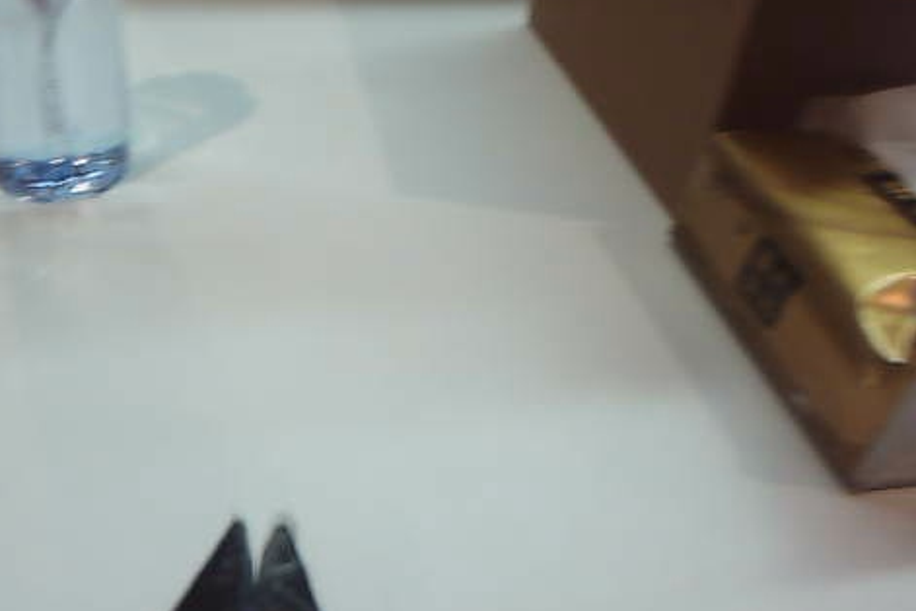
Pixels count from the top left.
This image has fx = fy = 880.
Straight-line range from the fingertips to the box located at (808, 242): 10.8 in.
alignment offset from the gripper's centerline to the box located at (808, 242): Right 6.6 in, down 3.2 in.
